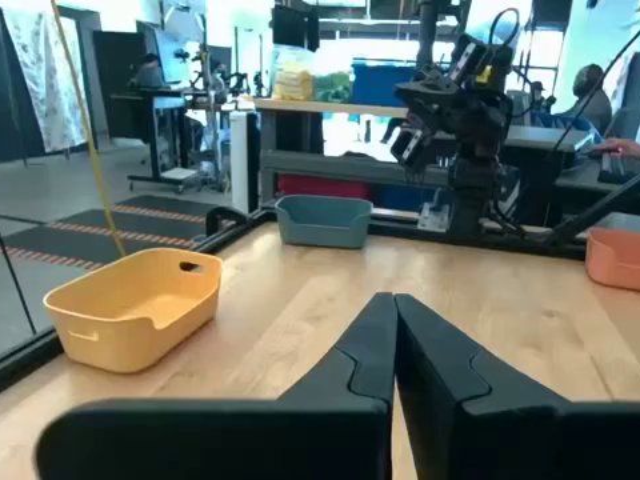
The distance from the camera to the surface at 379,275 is 56.8 cm.
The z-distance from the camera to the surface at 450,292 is 52.5 cm.
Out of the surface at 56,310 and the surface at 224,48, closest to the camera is the surface at 56,310.
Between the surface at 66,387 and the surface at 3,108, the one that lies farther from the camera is the surface at 3,108.
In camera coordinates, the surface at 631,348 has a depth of 41.4 cm.
